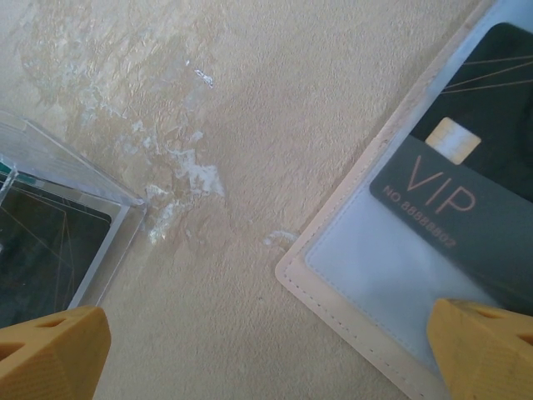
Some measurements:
finger-to-card holder located at (358,283) gap = 32 millimeters.
gripper-frame vertical shift to the dark VIP credit card located at (466,167) = 38 millimeters up.
remaining stroke from the fingertips to the dark VIP credit card located at (466,167) = 22 millimeters.
sideways move to the dark VIP credit card located at (466,167) = 60 millimeters to the right.
